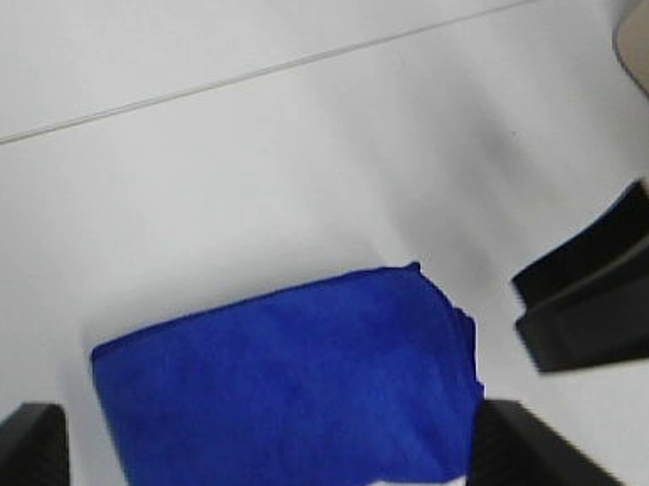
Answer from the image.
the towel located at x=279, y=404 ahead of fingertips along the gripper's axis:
0.22 m
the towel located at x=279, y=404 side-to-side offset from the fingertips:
0.01 m to the right
